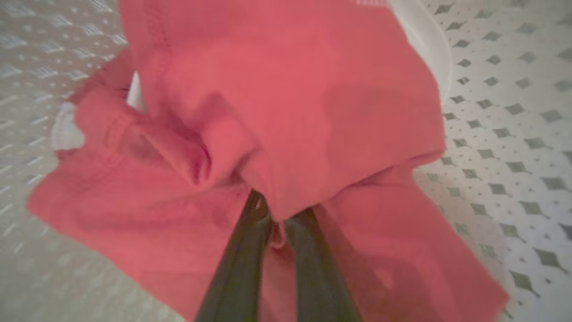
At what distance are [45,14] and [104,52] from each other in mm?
30

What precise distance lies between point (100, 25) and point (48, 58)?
0.076 ft

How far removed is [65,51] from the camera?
0.080 meters

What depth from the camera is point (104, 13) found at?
0.084 m

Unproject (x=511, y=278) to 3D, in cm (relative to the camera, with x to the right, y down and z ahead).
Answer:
(10.0, 5.5, 9.0)

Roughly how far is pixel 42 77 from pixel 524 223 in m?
0.211

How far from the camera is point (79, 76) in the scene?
93mm

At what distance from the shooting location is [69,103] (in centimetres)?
9.9

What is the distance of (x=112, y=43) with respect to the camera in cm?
9.6

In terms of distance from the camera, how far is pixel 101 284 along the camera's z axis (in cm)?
15.4

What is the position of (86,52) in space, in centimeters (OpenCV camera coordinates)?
(-8.3, -4.3, 8.9)

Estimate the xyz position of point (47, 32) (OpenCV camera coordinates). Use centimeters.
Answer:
(-8.2, -4.2, 7.0)

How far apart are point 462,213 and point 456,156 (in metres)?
0.034

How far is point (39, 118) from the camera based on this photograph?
0.089m

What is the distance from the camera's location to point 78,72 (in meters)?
0.092

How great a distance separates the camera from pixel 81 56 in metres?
0.087
